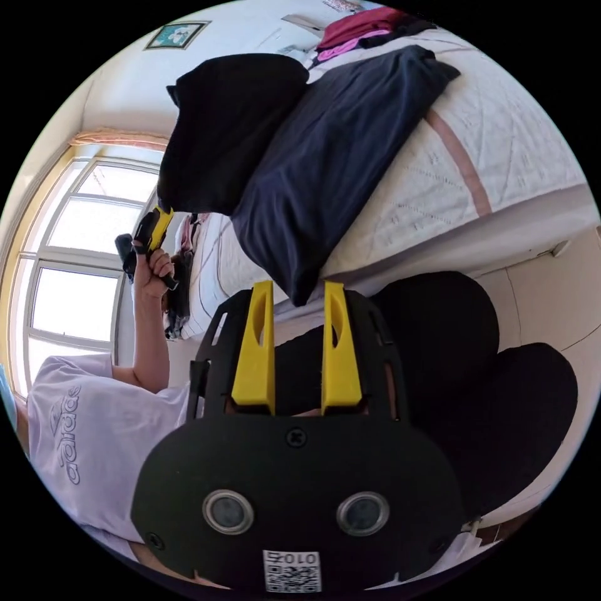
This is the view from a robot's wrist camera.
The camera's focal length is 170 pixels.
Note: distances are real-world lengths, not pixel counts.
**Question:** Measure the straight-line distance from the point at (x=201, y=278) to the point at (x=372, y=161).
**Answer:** 50.3 cm.

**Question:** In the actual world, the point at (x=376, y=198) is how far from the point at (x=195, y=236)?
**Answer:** 87.8 cm.

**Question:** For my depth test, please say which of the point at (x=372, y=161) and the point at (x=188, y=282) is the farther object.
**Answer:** The point at (x=188, y=282).

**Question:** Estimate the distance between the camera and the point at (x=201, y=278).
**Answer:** 46.5 cm.

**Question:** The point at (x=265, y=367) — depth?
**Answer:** 6.9 cm.

